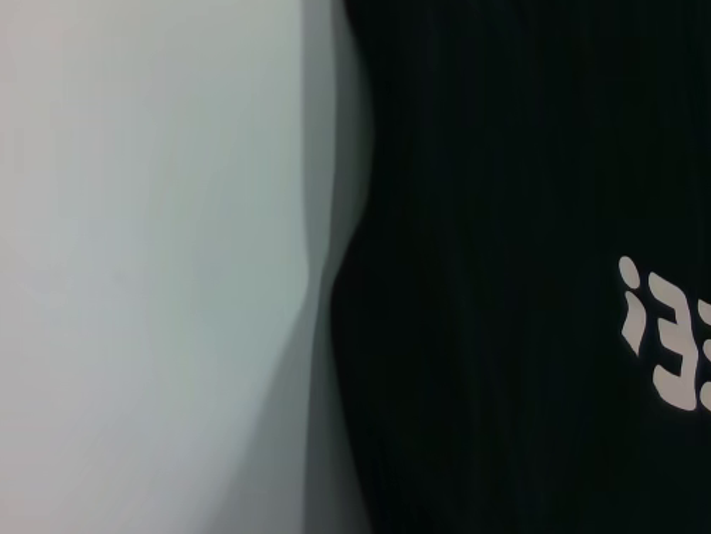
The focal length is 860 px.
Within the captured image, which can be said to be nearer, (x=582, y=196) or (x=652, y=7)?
(x=582, y=196)

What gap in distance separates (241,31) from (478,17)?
0.093 m

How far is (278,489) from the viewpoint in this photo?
0.648 feet

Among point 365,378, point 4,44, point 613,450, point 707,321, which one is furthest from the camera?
point 707,321

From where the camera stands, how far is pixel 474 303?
0.824 ft

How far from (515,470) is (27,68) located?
0.539ft

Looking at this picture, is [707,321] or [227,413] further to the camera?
[707,321]

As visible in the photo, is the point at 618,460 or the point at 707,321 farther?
the point at 707,321

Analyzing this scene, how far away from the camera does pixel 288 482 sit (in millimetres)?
200

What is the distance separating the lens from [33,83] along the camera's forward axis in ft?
0.592

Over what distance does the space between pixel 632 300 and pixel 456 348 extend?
0.137 metres

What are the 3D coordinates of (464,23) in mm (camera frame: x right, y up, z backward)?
(34, 77, -278)

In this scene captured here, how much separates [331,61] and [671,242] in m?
0.189

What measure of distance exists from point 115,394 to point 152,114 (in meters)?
0.067

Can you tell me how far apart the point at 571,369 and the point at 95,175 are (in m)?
0.170

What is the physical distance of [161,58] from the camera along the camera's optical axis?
0.207 meters

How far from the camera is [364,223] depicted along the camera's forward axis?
9.07 inches

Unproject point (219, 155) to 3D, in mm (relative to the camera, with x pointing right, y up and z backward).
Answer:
(-34, 27, -212)

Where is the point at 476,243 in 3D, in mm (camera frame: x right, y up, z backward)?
(36, 7, -263)

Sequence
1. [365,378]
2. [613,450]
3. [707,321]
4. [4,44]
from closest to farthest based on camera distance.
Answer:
1. [4,44]
2. [365,378]
3. [613,450]
4. [707,321]

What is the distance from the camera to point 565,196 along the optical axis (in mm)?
317

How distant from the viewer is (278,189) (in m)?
0.224

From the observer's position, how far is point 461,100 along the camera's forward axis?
10.63 inches
